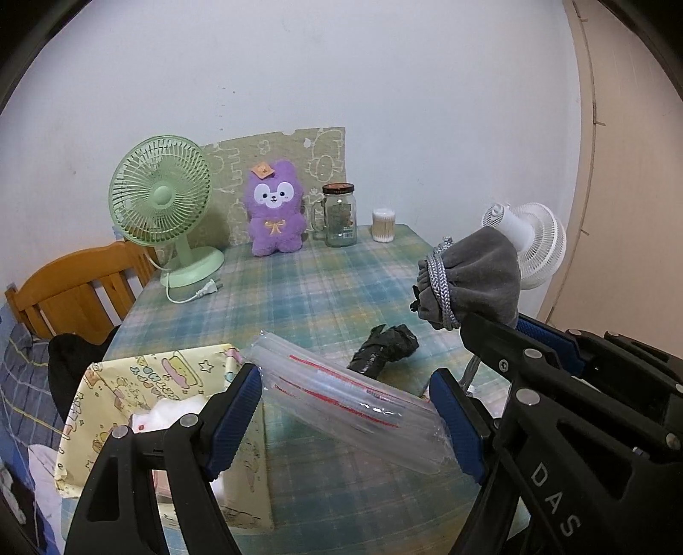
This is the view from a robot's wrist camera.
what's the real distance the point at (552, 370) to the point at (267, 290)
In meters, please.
0.457

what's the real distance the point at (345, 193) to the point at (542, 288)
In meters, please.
1.153

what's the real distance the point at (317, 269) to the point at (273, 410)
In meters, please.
0.316

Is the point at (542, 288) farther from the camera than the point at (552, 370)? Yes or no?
Yes.

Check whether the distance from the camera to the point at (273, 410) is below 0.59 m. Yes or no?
Yes.

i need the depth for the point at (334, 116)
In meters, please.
0.533

